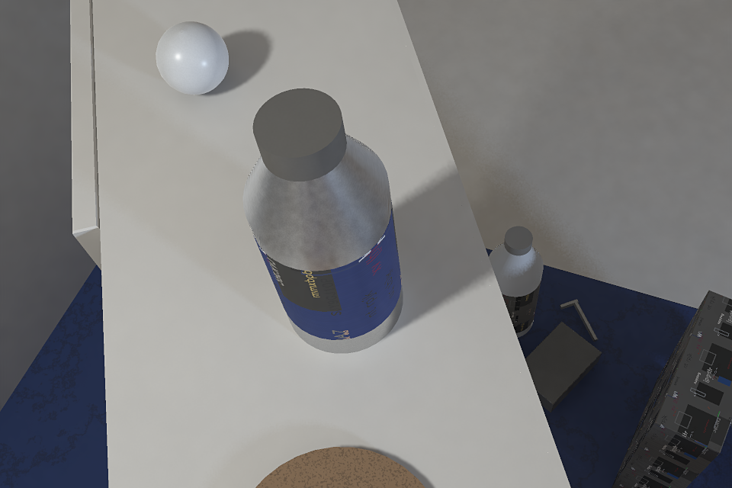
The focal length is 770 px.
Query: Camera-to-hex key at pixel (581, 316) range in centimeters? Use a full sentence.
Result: Looking through the camera, the hex key at pixel (581, 316) is about 98.0 cm away.
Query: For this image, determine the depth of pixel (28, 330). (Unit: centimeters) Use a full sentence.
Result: The distance between the lens and pixel (28, 330) is 100.5 cm.
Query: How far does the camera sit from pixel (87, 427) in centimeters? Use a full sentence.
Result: The camera sees pixel (87, 427) at a depth of 97.4 cm.
